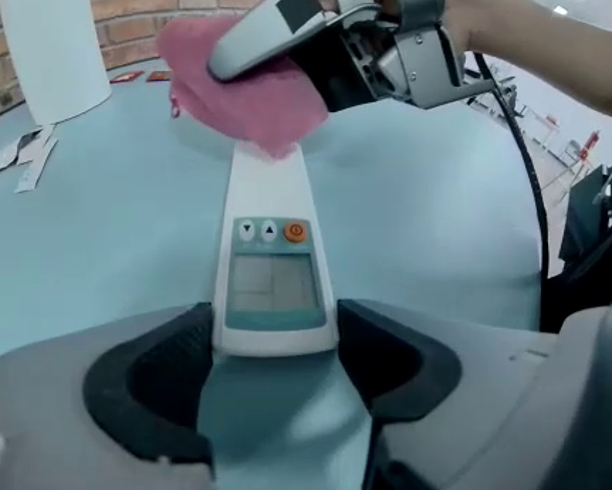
| measured depth of point 453,307 | 130mm |
| measured depth of point 81,205 | 109mm |
| measured depth of point 139,195 | 126mm |
